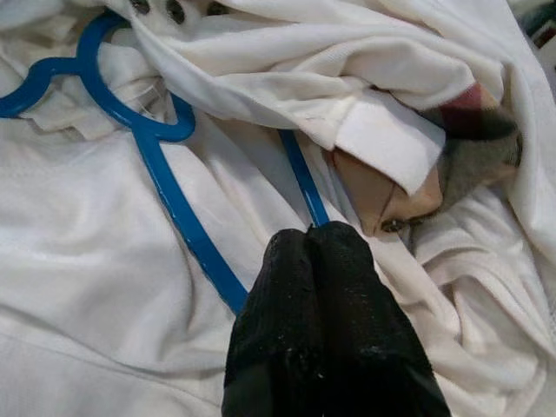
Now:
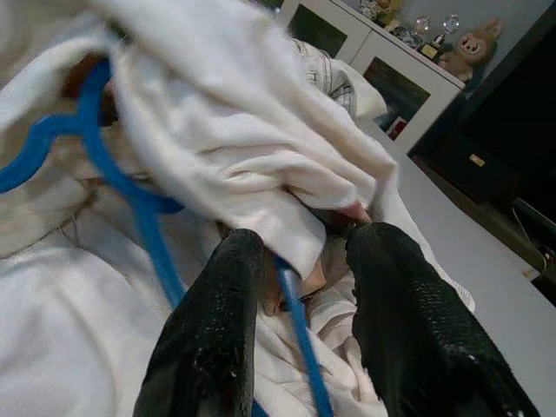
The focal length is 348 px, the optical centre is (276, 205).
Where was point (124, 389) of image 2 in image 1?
[202, 289]
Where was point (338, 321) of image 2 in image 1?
[451, 254]
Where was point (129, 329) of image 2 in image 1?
[210, 226]
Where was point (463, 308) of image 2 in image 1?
on the gripper
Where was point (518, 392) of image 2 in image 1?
on the gripper
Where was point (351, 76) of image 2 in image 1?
out of view
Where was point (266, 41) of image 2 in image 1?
out of view
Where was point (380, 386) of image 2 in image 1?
on the gripper
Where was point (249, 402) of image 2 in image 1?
on the gripper
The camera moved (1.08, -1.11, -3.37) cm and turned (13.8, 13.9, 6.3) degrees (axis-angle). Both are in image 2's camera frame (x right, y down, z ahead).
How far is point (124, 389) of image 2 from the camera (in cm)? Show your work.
Match in image 1: (202, 289)
Lens distortion: small
Without the rotation = (202, 289) rotated by (-13.8, -13.9, -6.3) degrees = (111, 413)
Shift in y = 413 − 389 = 24 px
Pixels from centre = 413 − 205 = 208 px
Depth = (focal length × move down − pixels from centre × move ahead) ÷ shift = (348 × (-1.11) − 208 × (-3.37)) ÷ 24 = (-386.28 − (-700.96)) ÷ 24 = 314.68 ÷ 24 = 13.1 cm
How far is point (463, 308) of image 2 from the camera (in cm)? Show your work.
Match in image 1: it moves with the camera, so can't triangulate
Estimated depth ≈ 6.5 cm
